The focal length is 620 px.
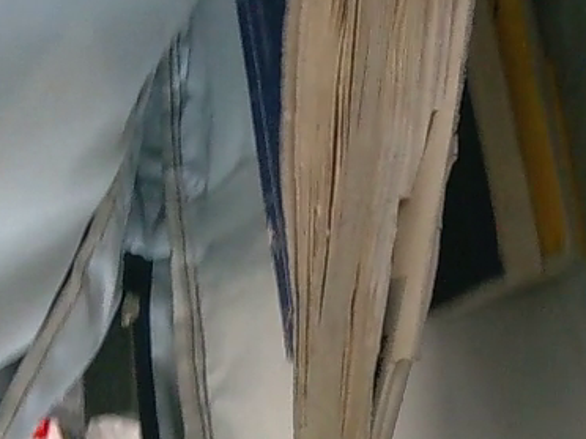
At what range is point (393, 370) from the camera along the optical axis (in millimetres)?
72

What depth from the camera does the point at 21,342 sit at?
0.224 metres

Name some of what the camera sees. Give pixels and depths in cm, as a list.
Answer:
- thick book (366, 140): 6.8 cm

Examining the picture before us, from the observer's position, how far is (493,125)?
0.151 meters

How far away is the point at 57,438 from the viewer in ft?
1.826

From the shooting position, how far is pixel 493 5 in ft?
0.511

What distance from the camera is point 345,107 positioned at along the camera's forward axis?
68 mm

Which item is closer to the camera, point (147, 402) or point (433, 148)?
point (433, 148)

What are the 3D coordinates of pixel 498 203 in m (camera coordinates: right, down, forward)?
(0.050, -0.004, 0.149)

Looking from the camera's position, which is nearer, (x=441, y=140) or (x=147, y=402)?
(x=441, y=140)

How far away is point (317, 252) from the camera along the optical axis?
70 mm

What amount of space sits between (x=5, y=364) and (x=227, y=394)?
0.109 meters

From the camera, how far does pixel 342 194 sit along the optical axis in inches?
2.71

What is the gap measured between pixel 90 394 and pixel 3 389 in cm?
22.8

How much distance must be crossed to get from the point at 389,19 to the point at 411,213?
0.83 inches

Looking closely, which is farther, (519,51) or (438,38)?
(519,51)

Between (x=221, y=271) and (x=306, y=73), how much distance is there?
0.817ft

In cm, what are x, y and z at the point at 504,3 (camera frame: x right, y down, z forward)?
(5.3, -5.3, 15.5)
